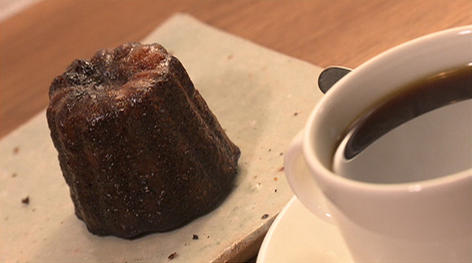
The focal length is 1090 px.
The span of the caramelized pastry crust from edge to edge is 53 millimeters.
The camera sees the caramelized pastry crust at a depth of 357 millimeters.
